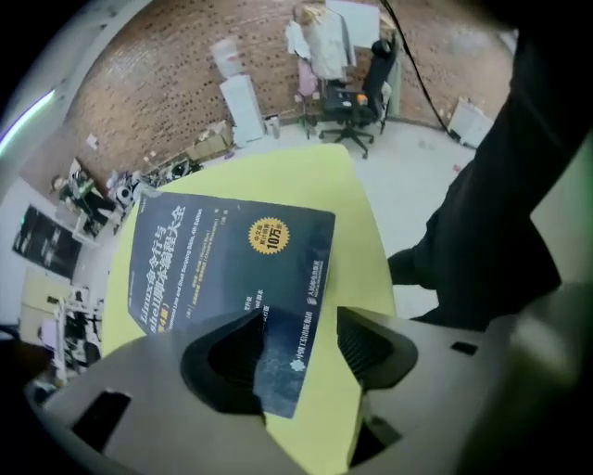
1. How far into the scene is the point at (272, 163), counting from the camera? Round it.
24 centimeters.
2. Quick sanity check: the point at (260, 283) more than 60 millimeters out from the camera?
Yes.
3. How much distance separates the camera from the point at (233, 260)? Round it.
12 centimeters.
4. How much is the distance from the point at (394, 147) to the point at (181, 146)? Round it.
330 centimeters.
